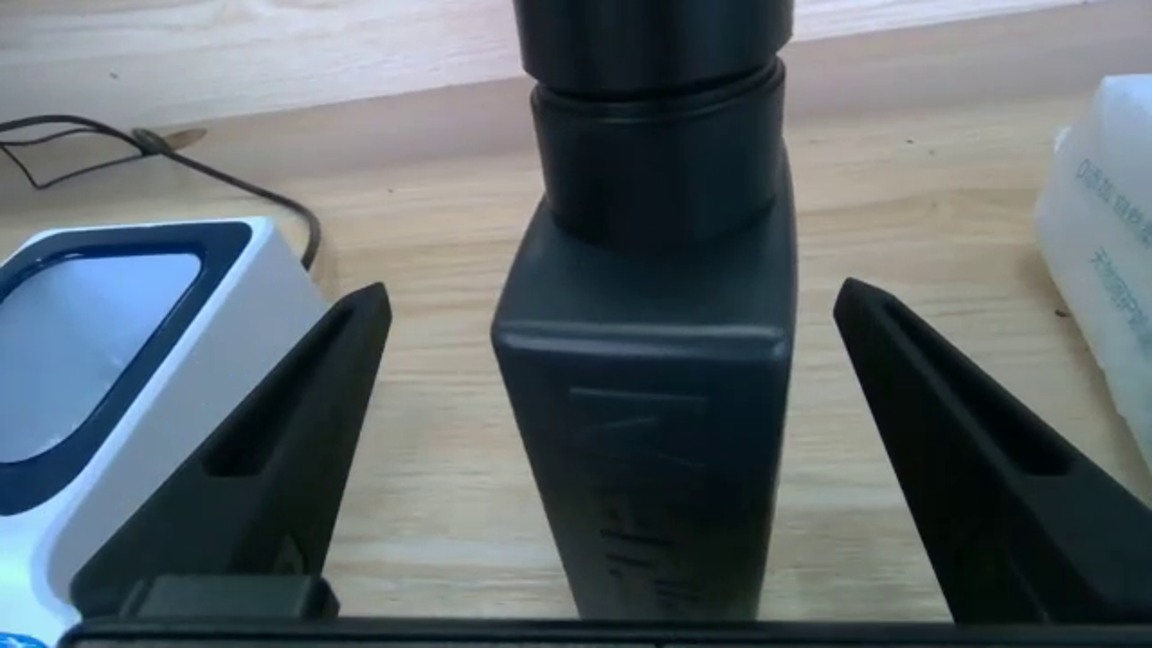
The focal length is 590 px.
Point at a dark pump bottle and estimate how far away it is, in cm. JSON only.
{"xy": [645, 323], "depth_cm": 6.2}
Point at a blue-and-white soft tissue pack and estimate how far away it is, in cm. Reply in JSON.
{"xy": [1093, 207], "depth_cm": 16.8}
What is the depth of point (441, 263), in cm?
26.8
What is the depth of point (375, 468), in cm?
18.6
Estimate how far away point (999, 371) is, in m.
0.18
